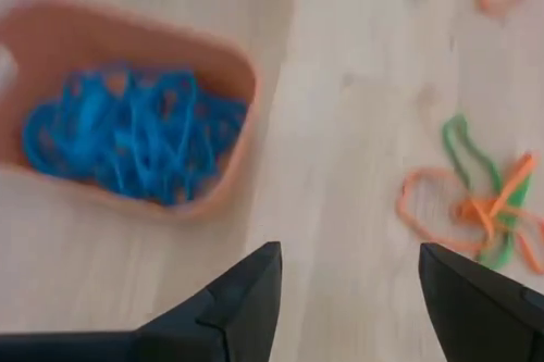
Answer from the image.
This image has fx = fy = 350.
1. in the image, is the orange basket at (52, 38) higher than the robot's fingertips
Yes
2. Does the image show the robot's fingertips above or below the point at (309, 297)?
Above
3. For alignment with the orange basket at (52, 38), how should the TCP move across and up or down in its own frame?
Left: 6.9 in, up: 2.8 in
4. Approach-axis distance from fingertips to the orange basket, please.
5.6 in
